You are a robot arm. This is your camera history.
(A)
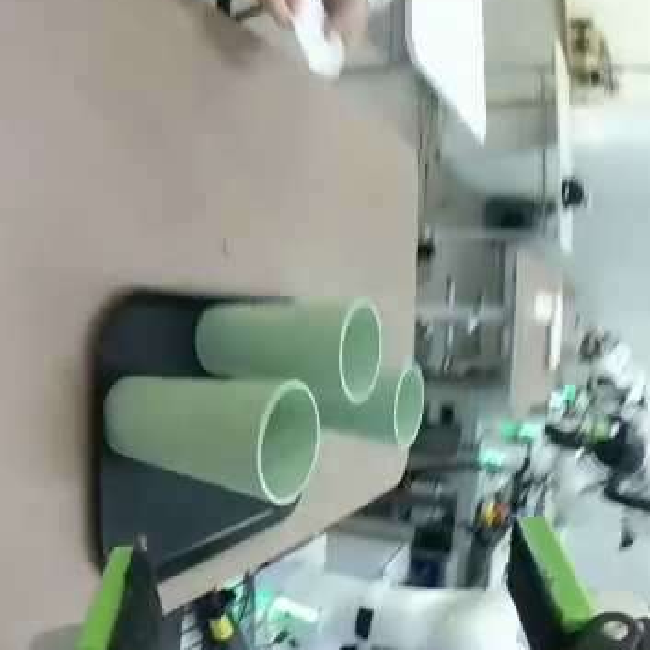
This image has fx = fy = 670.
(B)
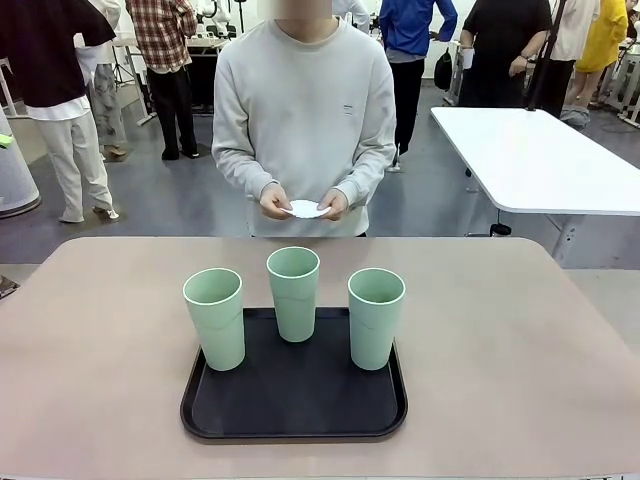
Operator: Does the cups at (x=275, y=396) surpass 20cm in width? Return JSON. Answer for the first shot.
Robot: {"result": false}
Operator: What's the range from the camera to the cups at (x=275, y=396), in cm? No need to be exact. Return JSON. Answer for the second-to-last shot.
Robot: {"result_cm": 45}
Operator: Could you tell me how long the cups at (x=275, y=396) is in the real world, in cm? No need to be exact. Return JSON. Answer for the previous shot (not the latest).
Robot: {"result_cm": 17}
